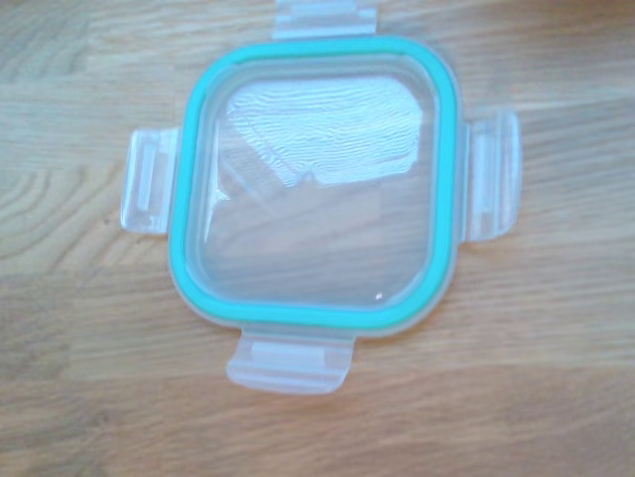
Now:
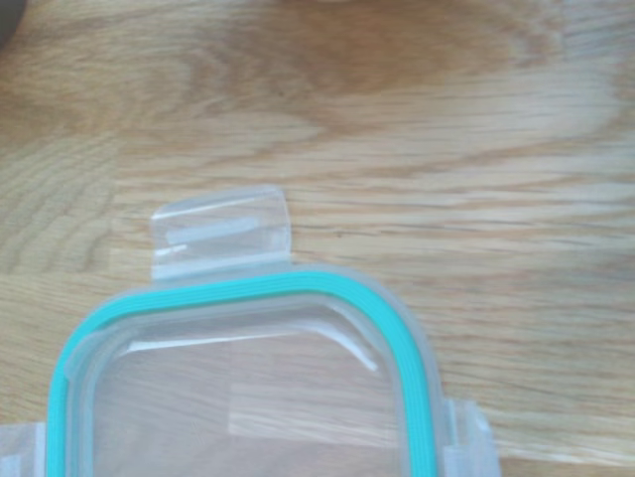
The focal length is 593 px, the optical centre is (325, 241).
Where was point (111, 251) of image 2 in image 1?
[88, 62]
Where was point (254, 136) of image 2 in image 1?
out of view
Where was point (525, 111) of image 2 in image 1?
out of view
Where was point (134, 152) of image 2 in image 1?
out of view
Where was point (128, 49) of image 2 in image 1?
out of view
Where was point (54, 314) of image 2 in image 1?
[47, 106]
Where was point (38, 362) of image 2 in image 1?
[36, 137]
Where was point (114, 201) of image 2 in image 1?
[89, 31]
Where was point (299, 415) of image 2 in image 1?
[218, 139]
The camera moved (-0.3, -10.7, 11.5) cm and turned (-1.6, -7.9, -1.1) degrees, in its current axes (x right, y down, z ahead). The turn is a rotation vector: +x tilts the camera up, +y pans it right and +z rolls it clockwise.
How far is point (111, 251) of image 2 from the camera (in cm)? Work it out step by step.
Same point in image 1: (88, 62)
Lens distortion: small
With the camera's turn undone = (88, 62) rotated by (1.6, 7.9, 1.1) degrees = (180, 48)
Shift in y = 48 − 251 = -203 px
Pixels from centre = 48 − 241 = -193 px
Depth = (focal length × move down − pixels from centre × move ahead) / shift = (593 × (-10.7) − (-193) × 11.5) / (-203) = (-6345.1 − (-2219.5)) / (-203) = -4125.6 / (-203) = 20.3 cm
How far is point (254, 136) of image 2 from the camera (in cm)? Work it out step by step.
Same point in image 1: out of view, so can't triangulate
Depth by eye ≈ 19.3 cm
